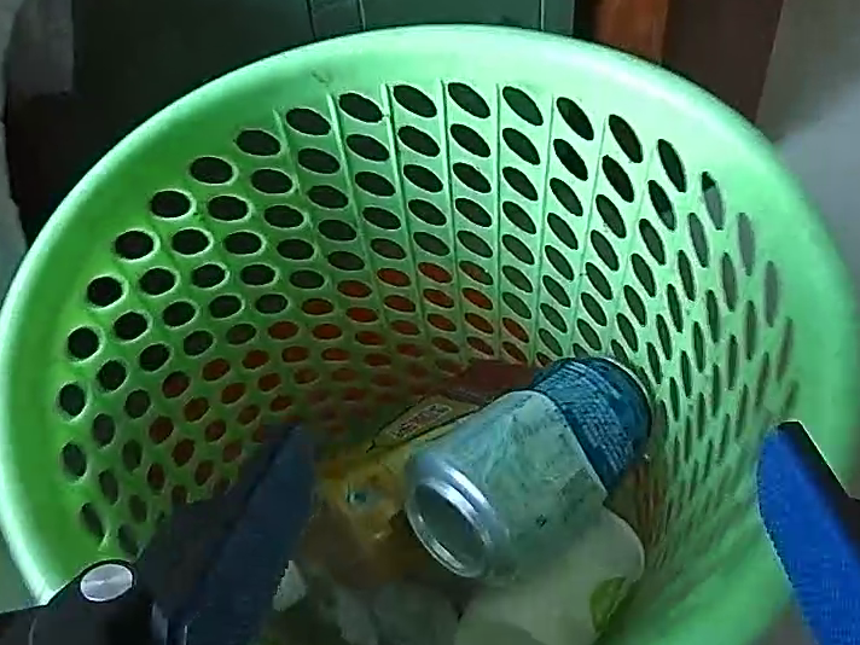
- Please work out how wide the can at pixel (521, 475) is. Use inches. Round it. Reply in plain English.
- To fit around the can at pixel (521, 475), the fingers should spread 3 in.
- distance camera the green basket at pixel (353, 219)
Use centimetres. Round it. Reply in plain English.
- The camera sees the green basket at pixel (353, 219) at a depth of 34 cm.
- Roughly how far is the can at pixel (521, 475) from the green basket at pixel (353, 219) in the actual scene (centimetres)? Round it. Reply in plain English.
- The direct distance between the can at pixel (521, 475) and the green basket at pixel (353, 219) works out to 14 cm.
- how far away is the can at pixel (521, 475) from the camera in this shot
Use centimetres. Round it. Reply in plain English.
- From the lens, the can at pixel (521, 475) is about 29 cm away.
